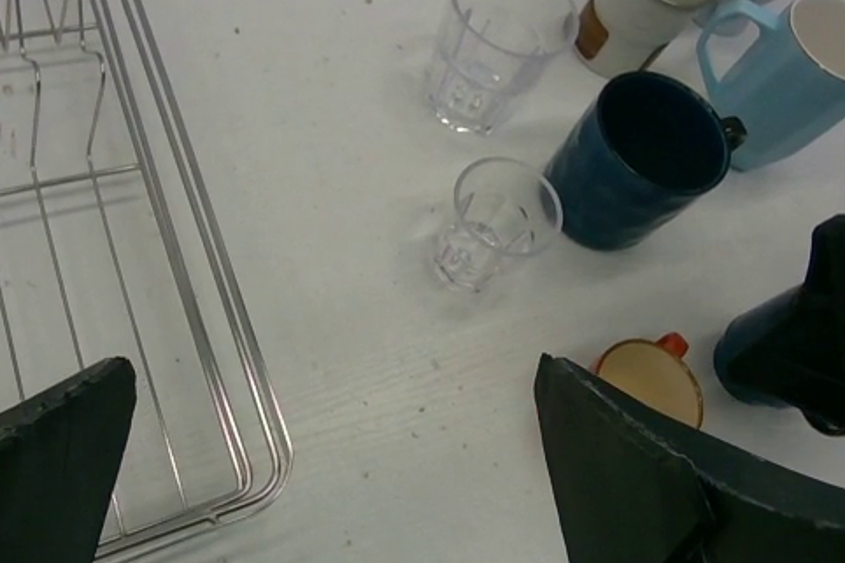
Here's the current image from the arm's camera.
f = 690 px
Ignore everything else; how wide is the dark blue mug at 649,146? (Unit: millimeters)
Best guess: 80 mm.
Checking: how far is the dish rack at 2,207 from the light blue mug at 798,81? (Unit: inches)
My estimate is 19.6 in.
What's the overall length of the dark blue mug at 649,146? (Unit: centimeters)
It's about 11.5 cm long.
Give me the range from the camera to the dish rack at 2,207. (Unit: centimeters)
It's about 39.0 cm away.
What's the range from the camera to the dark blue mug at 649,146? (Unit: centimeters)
Somewhere near 45.7 cm.
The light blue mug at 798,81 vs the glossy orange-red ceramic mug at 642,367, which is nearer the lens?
Should be the glossy orange-red ceramic mug.
